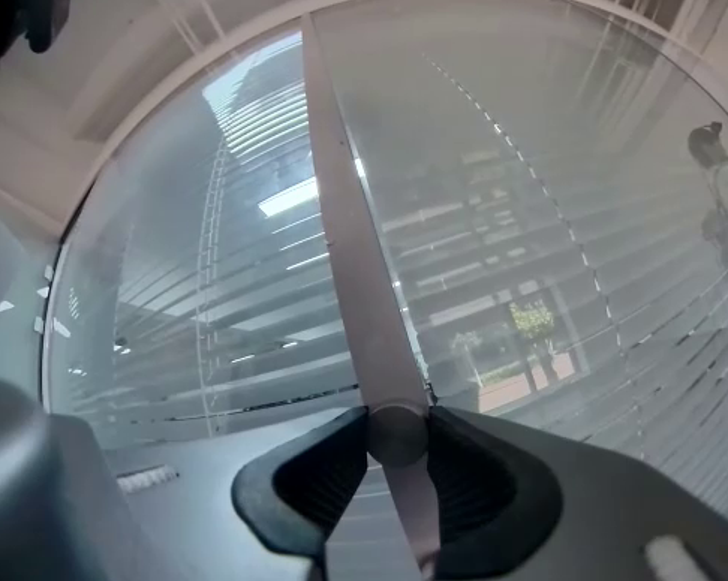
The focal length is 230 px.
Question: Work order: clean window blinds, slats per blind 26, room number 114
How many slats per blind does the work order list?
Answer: 26 slats

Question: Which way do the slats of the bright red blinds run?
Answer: The blinds aren't red; they are pale grey, and their slats run roughly across the window.

Question: Please determine how far apart the small round knob at (396, 432) and point (268, 339) are. Use mm.
Answer: Best guess: 124 mm.

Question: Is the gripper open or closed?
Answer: It is partly open, with its fingers on either side of a round grey piece.

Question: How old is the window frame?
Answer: I can't tell the age of the window frame from the photo.

